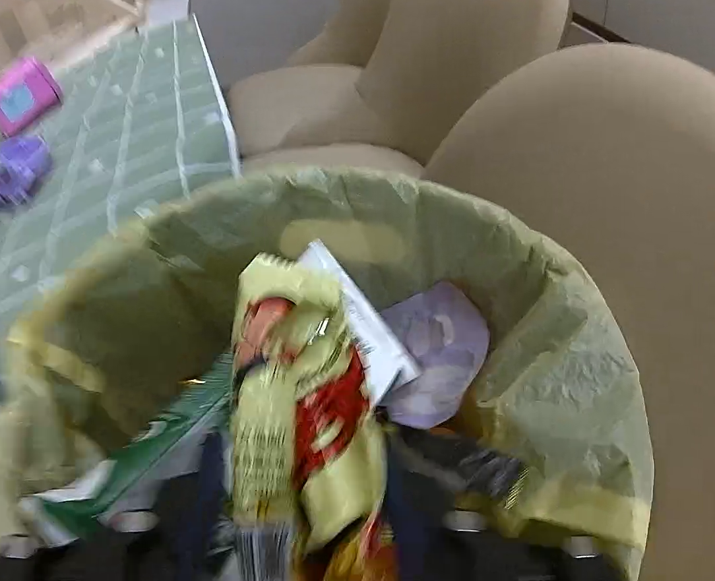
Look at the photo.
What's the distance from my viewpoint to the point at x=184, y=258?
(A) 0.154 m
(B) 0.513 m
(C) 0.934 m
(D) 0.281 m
A
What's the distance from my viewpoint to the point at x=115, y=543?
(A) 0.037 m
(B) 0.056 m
B
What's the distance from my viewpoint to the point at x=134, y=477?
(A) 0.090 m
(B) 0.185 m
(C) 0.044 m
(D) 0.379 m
A
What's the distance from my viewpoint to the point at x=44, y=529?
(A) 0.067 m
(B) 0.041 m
A
